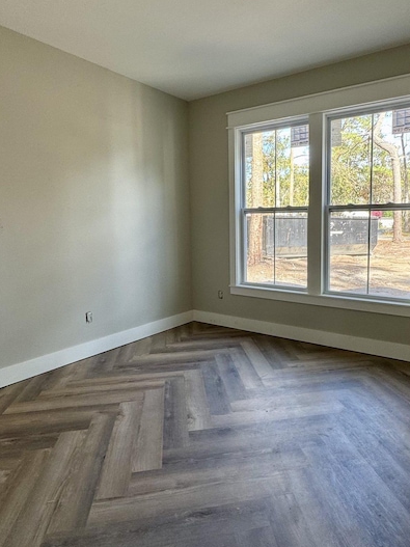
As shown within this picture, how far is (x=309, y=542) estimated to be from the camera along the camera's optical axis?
5.00ft

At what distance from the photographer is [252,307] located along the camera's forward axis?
174 inches

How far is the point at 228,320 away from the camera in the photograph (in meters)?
4.66

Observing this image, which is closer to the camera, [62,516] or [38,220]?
[62,516]

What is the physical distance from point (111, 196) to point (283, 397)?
2.58m

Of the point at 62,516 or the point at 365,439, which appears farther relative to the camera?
the point at 365,439

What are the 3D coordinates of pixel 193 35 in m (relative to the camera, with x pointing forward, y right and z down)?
(2.96, -0.08, -1.96)

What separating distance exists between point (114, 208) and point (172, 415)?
7.39 feet

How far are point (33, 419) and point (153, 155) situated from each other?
2.90 meters

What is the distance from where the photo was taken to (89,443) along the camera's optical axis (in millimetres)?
2358

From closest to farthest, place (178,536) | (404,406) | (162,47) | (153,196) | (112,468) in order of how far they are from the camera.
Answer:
(178,536) → (112,468) → (404,406) → (162,47) → (153,196)

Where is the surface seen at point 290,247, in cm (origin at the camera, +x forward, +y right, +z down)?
(405, 98, -30)

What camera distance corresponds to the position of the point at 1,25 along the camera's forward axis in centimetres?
297

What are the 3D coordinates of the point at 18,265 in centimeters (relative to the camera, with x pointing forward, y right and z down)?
(326, -153, -9)

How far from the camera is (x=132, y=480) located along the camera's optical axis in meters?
2.01

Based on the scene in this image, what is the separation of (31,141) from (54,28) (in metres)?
0.91

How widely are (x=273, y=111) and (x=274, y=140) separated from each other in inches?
12.3

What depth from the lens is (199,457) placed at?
214 cm

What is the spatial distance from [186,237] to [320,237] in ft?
5.99

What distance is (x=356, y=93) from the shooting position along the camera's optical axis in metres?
3.26

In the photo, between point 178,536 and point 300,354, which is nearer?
point 178,536

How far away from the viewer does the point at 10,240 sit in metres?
3.20

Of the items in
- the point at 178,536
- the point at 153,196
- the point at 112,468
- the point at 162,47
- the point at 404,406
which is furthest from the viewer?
the point at 153,196
